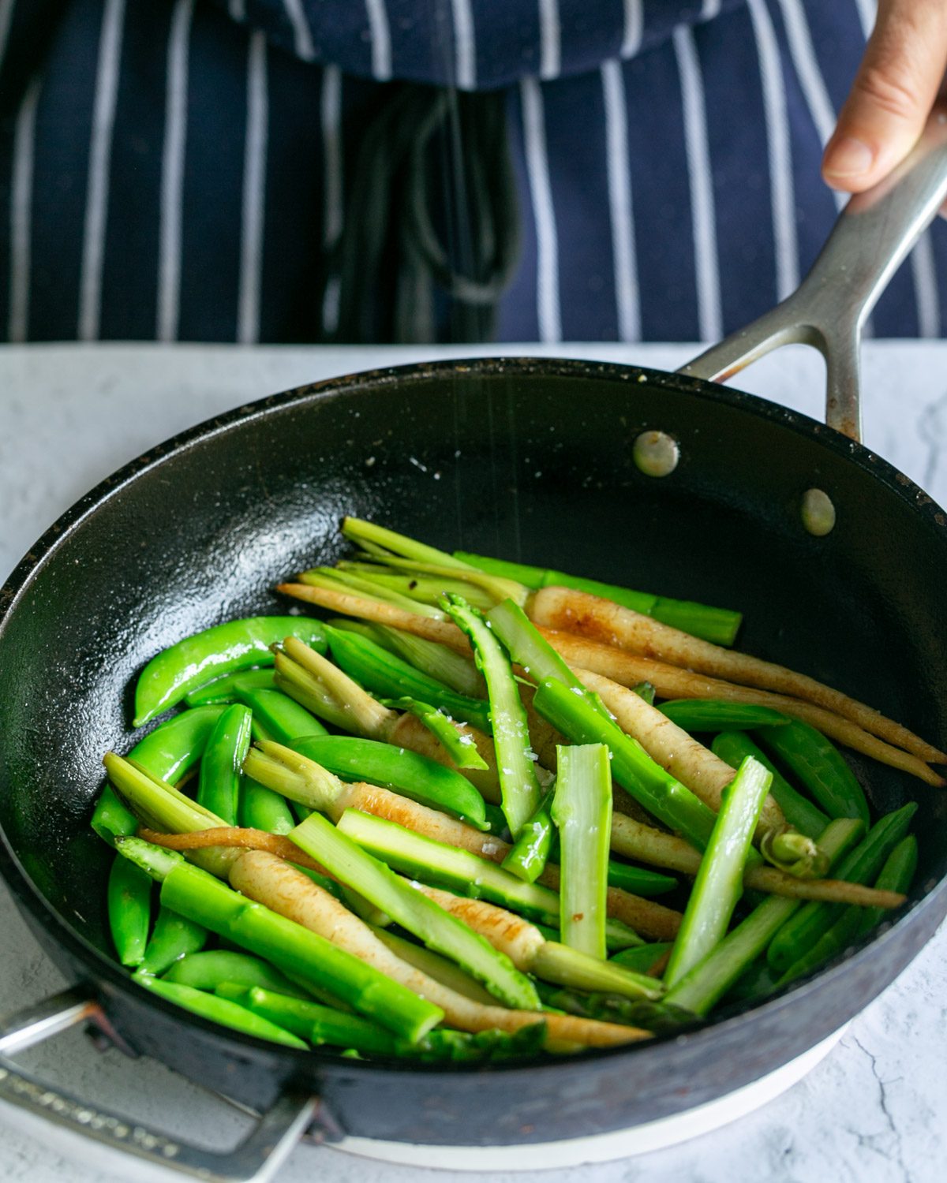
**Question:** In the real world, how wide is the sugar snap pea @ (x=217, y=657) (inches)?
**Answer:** 0.6 inches

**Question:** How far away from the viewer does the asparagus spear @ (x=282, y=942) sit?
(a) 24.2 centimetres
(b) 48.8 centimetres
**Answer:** (b) 48.8 centimetres

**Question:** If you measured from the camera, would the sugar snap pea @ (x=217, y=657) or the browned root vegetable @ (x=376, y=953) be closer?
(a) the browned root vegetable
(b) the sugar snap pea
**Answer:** (a) the browned root vegetable

